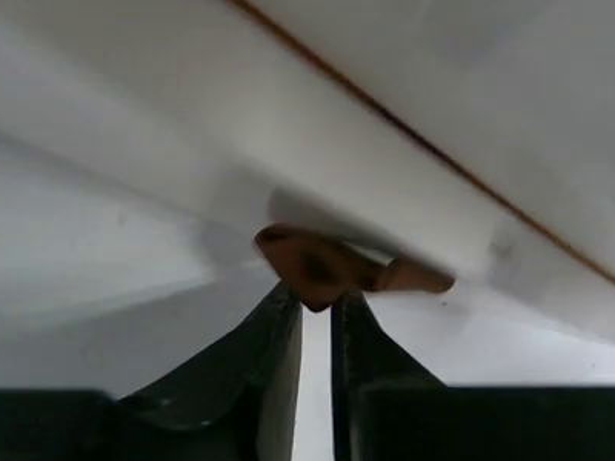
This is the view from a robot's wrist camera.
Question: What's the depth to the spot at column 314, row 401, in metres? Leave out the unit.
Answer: 0.186

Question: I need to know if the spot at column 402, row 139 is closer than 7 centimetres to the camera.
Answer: nope

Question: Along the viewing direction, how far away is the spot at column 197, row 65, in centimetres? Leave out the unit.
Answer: 10.6

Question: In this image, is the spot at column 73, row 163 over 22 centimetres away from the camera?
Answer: nope

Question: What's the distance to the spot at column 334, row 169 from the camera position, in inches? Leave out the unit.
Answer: 4.9

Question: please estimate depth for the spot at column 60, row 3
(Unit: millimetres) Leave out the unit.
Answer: 92

